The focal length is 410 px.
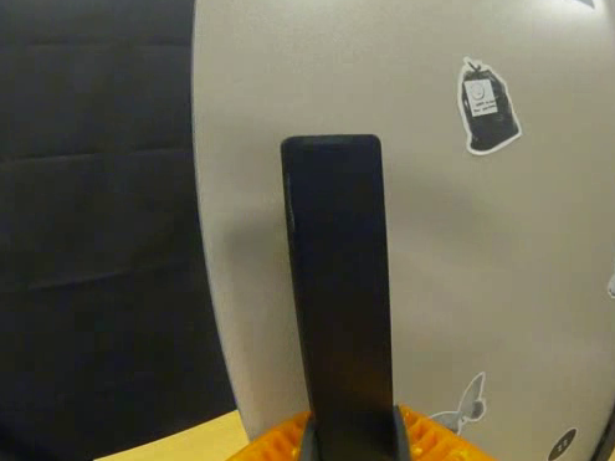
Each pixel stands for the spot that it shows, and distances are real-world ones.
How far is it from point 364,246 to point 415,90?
8.4 cm

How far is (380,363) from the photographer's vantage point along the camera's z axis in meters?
0.132

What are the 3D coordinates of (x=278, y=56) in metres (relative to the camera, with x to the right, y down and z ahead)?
(-0.012, -0.070, 0.132)

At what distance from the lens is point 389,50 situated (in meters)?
0.150

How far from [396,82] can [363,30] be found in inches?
1.13

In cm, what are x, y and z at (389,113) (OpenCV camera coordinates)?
(3.1, -5.3, 15.3)

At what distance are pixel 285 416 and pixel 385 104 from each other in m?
0.145

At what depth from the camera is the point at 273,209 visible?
136 millimetres

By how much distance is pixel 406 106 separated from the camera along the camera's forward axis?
0.512 ft

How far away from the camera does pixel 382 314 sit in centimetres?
13.0

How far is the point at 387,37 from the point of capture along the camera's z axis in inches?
5.89

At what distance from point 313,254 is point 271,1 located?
10.6cm

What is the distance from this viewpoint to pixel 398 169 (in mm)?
156

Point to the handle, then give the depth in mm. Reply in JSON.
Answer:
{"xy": [334, 272], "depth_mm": 125}

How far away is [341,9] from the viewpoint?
0.140 m
